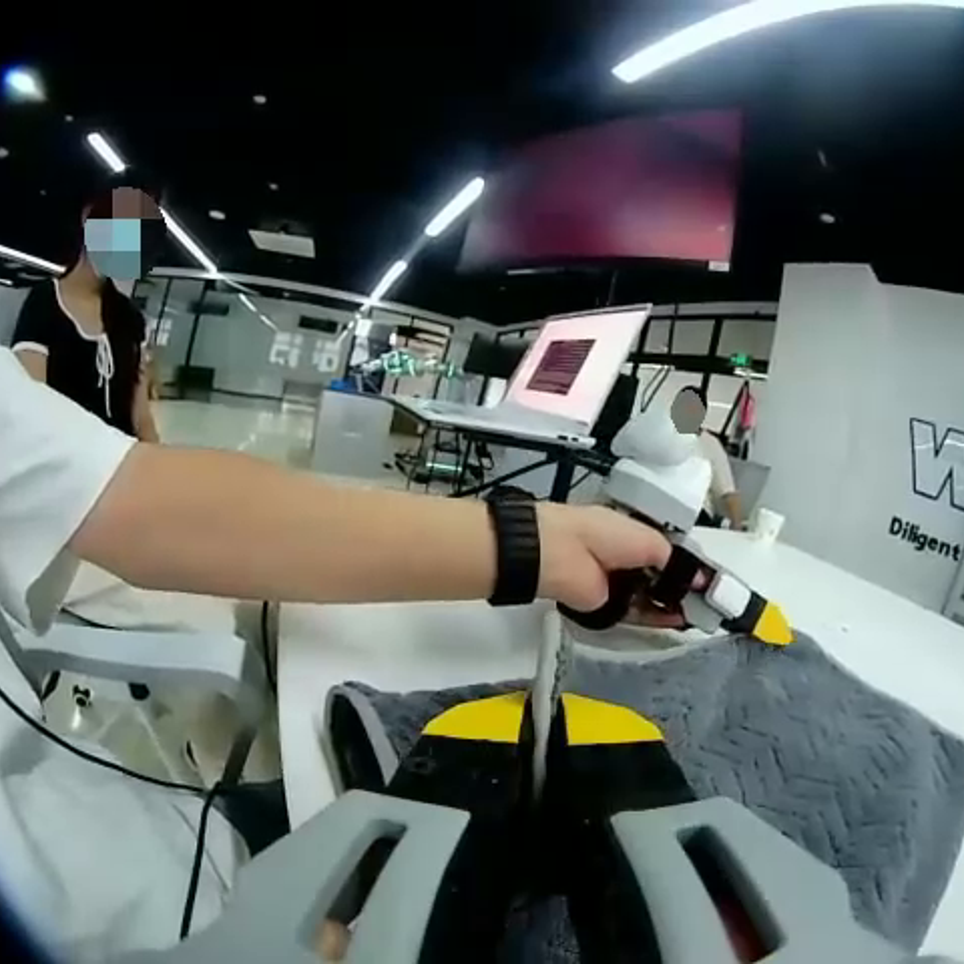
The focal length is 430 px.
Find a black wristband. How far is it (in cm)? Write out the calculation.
Pixel: (515, 523)
Opposite edges: (512, 496), (514, 603)
Span in the image = sqrt((514 - 512)**2 + (603 - 496)**2) = 107 px
Actual span ~ 5.9 cm
Distance = focal length * actual span / span in the image = 430 * 5.9 / 107 = 23.7 cm
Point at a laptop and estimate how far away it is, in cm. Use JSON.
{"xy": [563, 380], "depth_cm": 72.3}
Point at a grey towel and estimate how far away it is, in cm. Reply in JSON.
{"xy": [770, 728], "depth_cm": 18.6}
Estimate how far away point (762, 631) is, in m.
0.258
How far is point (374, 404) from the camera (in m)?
3.292
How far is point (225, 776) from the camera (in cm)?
28.2
